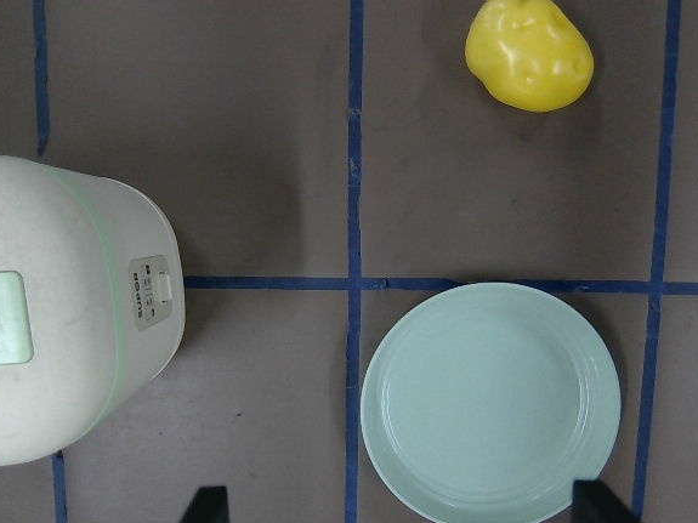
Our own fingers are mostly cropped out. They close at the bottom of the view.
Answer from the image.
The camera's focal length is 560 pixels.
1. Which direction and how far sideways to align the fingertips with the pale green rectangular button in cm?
Maybe 18 centimeters left.
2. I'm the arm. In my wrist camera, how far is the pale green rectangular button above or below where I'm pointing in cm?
Offset is 4 centimeters up.
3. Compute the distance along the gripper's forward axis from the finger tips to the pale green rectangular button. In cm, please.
About 11 centimeters along the axis.
